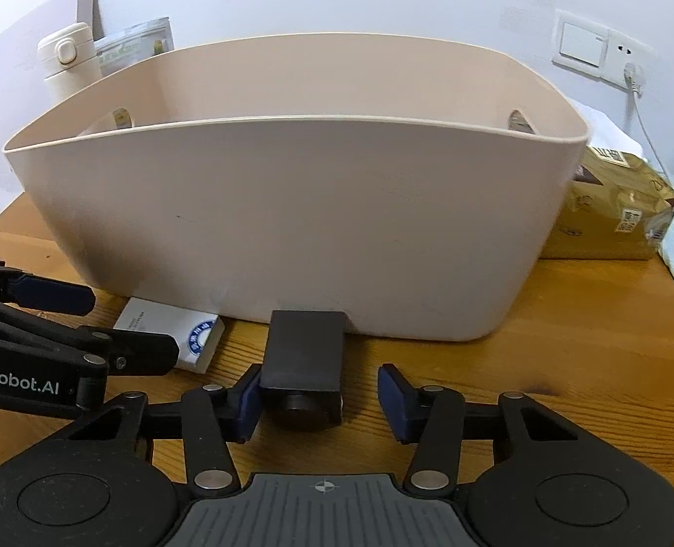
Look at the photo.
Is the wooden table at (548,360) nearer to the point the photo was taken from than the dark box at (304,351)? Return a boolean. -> false
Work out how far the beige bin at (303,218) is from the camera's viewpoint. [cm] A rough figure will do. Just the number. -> 12
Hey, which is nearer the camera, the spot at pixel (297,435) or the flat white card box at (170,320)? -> spot at pixel (297,435)
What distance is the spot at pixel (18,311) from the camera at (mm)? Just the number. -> 89
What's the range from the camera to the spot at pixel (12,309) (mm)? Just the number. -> 89
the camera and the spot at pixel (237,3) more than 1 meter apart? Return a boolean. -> false
